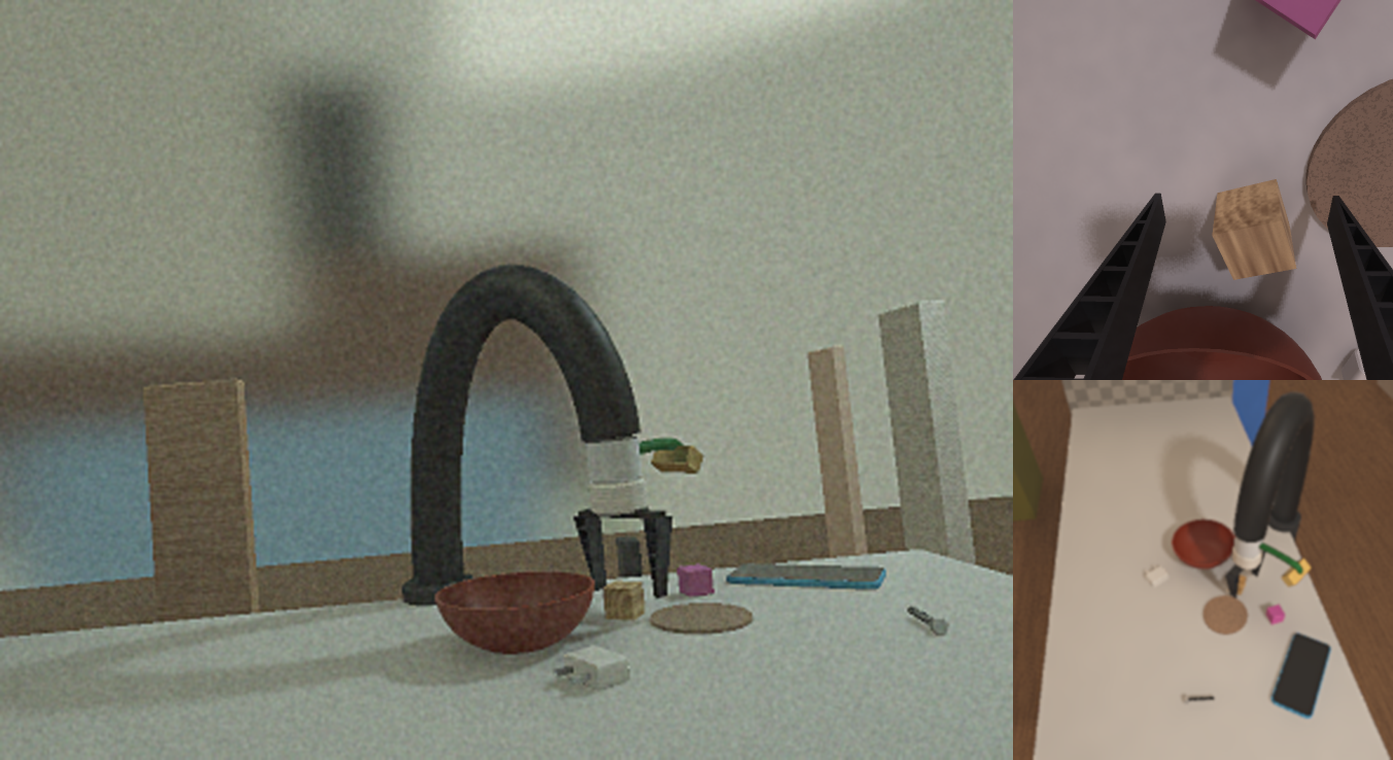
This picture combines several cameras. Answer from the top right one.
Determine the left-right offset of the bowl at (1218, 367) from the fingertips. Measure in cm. left 2.0 cm
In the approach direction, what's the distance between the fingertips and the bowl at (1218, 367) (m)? about 0.009 m
